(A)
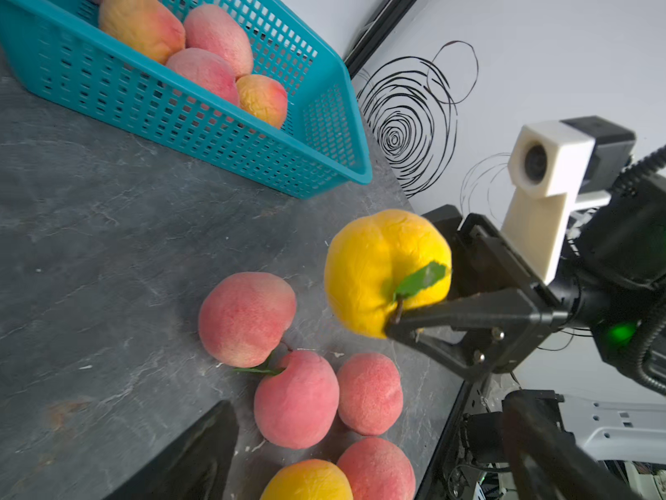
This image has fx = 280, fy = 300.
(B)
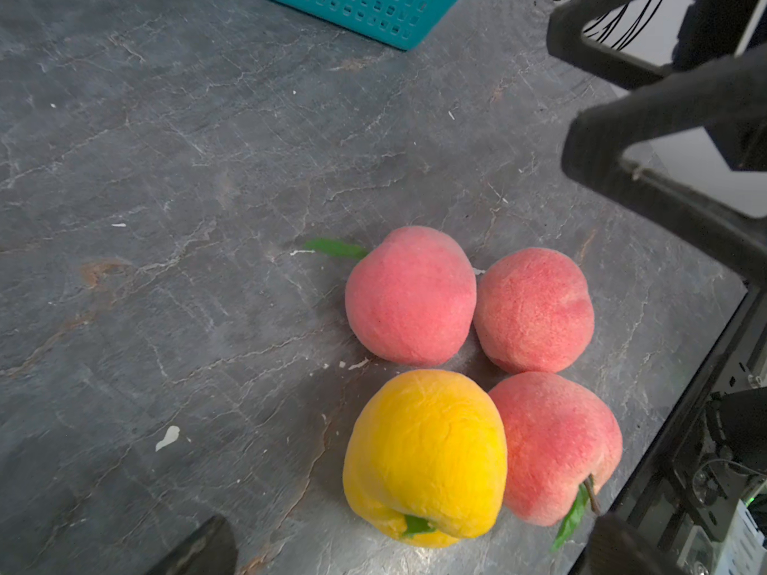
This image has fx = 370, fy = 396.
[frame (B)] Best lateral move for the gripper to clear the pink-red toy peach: left.
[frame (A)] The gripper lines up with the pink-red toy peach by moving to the left.
